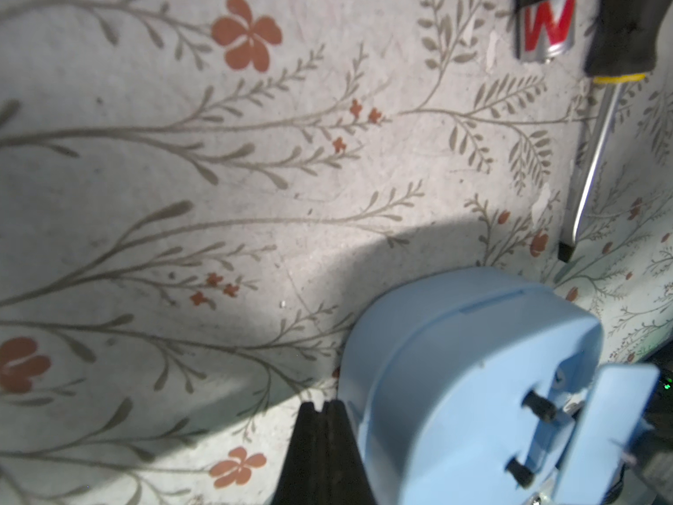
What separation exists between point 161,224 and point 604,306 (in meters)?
0.248

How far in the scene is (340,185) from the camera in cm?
8.3

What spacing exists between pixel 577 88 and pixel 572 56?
1.2 cm

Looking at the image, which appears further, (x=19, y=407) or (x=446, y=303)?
(x=446, y=303)

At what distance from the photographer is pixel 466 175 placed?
0.104 m

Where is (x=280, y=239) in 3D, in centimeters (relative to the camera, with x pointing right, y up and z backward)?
(-1.5, 0.3, -7.9)

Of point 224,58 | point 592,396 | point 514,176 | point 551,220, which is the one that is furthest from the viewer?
point 551,220

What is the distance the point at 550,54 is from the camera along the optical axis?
0.091 m

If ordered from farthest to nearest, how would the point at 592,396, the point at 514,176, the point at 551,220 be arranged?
1. the point at 551,220
2. the point at 514,176
3. the point at 592,396

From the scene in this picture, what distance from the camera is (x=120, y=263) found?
0.207 feet

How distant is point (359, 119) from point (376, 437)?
8.4cm

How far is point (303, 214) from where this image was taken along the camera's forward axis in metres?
0.080

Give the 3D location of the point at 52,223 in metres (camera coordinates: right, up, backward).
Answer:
(-0.057, 0.005, -0.055)

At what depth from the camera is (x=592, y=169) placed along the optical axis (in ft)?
0.415

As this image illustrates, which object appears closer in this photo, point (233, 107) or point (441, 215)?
point (233, 107)

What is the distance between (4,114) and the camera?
0.047m

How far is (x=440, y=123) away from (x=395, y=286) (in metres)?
0.051

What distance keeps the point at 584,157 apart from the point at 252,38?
14.0cm

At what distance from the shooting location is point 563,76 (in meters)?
0.110

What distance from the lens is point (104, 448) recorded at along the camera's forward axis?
0.076 metres

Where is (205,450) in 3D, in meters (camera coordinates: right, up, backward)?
(-0.042, -0.059, -0.092)

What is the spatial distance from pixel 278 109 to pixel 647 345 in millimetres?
347

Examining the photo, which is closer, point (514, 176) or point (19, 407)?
point (19, 407)
